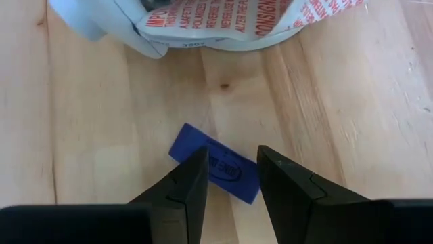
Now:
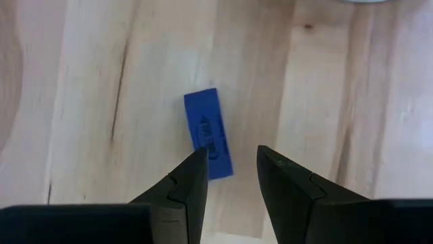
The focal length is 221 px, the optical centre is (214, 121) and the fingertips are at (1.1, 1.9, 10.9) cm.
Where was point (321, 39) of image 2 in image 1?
[241, 94]
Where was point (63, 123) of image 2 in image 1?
out of view
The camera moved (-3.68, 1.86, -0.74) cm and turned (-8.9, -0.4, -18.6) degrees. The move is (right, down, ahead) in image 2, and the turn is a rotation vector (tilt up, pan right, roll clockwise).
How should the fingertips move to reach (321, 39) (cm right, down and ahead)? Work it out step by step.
Same point in image 1: (241, 94)
Lens distortion: small
Corrected for the turn = (241, 94) rotated by (8.9, 0.4, 18.6) degrees = (256, 70)
Shift in x = 256 − 321 = -65 px
Pixels from centre = 256 − 214 = 42 px
Depth = (focal length × move right − pixels from centre × move ahead) / shift = (221 × (-3.68) − 42 × (-0.74)) / (-65) = (-813.28 − (-31.08)) / (-65) = -782.2 / (-65) = 12.0 cm
Right of the camera = (x − centre x) × depth / focal length = (321 − 214) × 12.0 / 221 = 5.8 cm
Down from the camera = (y − centre y) × depth / focal length = (39 − 121) × 12.0 / 221 = -4.5 cm
From the fingertips = (right, down, depth) − fingertips = (5.8, -4.5, 12.0) − (1.1, 1.9, 10.9) = (4.7, -6.4, 1.1) cm
Between the fingers? no
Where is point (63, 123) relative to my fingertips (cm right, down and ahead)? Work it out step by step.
Same point in image 1: out of view, so can't triangulate
Depth ≈ 12.8 cm
Right of the camera = (x − centre x) × depth / focal length = (63 − 214) × 12.8 / 221 = -8.7 cm
Down from the camera = (y − centre y) × depth / focal length = (123 − 121) × 12.8 / 221 = 0.1 cm
From the fingertips = (right, down, depth) − fingertips = (-8.7, 0.1, 12.8) − (1.1, 1.9, 10.9) = (-9.8, -1.8, 1.9) cm
Between the fingers? no
